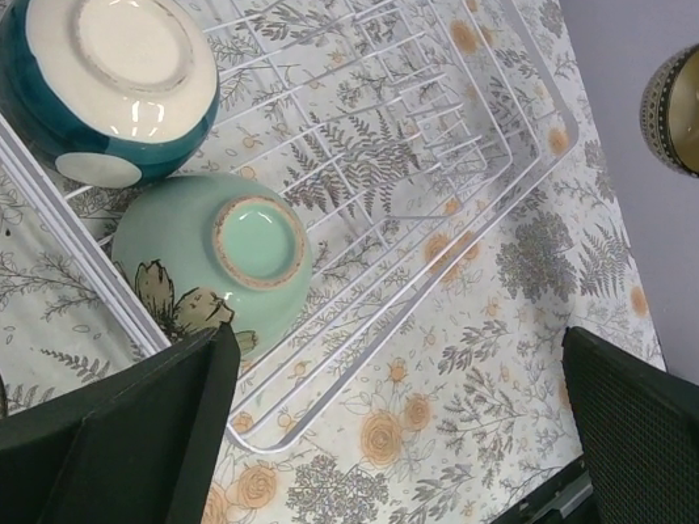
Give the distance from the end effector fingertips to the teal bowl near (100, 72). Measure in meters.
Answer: Close to 0.21 m.
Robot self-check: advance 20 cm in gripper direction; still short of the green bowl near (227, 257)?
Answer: no
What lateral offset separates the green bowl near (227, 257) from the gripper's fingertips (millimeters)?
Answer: From here, 89 mm left.
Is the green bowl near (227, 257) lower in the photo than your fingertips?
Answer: No.
